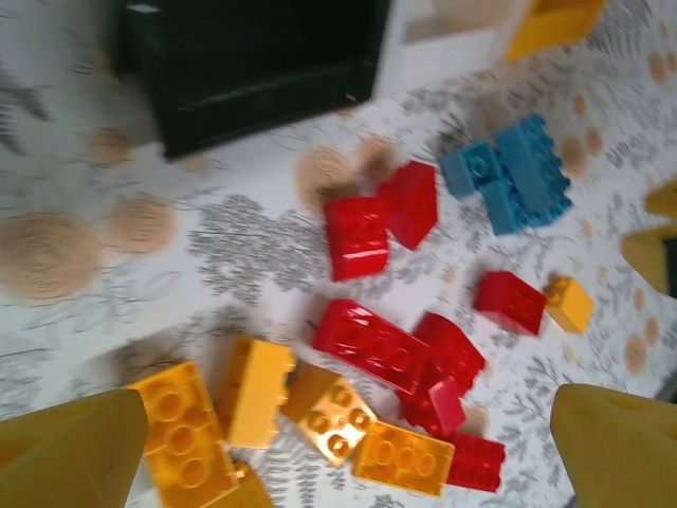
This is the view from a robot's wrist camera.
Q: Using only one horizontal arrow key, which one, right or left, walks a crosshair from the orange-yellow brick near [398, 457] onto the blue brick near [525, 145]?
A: right
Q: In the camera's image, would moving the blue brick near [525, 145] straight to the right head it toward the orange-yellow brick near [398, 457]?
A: no
